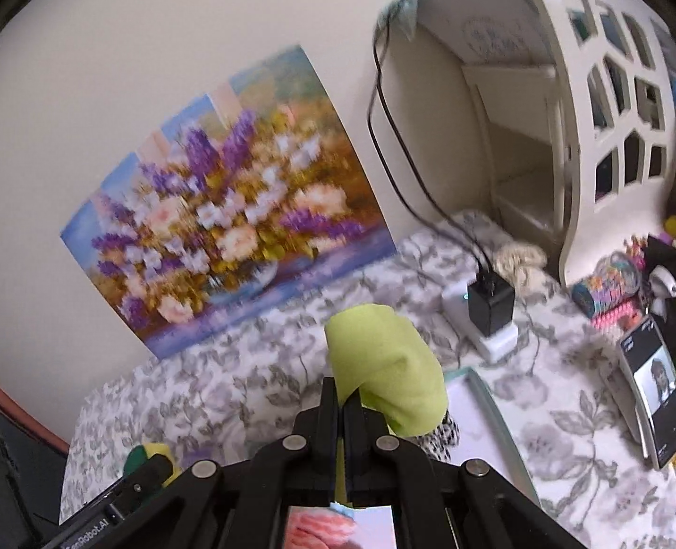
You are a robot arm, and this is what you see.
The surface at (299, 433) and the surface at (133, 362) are 81 cm apart.
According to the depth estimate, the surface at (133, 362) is 64 cm from the camera.
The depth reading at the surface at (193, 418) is 42 cm.
